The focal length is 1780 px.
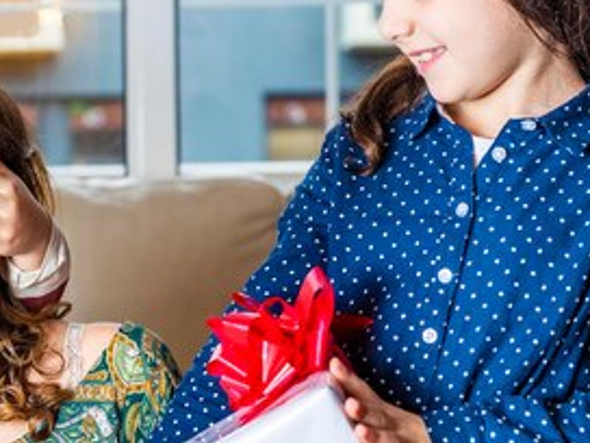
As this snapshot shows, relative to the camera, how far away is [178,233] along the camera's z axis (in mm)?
2717

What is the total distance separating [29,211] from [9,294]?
12 centimetres

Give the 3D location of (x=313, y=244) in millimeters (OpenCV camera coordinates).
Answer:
(17, 21, 1659)

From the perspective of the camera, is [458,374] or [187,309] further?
[187,309]

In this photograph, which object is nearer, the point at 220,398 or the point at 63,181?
the point at 220,398

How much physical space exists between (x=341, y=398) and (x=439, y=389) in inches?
8.9

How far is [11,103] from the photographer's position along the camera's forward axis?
1637 millimetres

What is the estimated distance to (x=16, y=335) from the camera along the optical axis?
5.35 ft

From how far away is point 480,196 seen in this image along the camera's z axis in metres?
1.51

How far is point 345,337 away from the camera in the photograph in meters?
1.58

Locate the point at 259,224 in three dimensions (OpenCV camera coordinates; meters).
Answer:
(-0.06, 0.01, 2.77)

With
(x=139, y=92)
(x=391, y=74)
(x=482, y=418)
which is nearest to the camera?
(x=482, y=418)

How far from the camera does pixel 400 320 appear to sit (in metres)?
1.54

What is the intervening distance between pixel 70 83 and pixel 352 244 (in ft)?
12.9

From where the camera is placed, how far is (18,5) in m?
3.49

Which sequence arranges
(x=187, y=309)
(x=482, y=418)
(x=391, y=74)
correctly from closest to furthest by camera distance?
(x=482, y=418)
(x=391, y=74)
(x=187, y=309)

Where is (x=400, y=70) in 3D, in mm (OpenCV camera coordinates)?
(98, -141, 1673)

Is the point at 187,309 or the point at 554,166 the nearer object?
the point at 554,166

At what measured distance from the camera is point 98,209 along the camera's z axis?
107 inches

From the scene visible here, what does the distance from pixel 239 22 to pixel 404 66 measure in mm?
7703

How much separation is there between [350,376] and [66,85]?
428 cm

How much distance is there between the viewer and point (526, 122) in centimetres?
151

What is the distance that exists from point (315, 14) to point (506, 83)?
7571 mm
